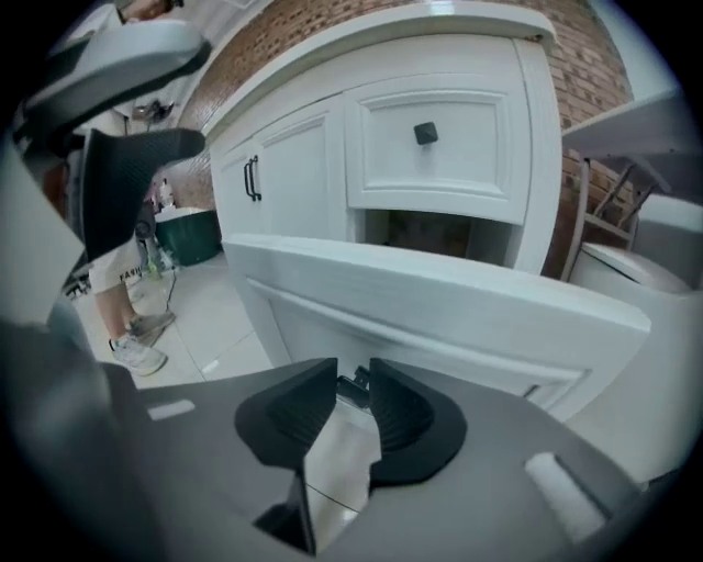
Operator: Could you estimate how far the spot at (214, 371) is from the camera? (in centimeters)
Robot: 41.4 cm
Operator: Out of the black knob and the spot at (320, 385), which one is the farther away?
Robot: The black knob
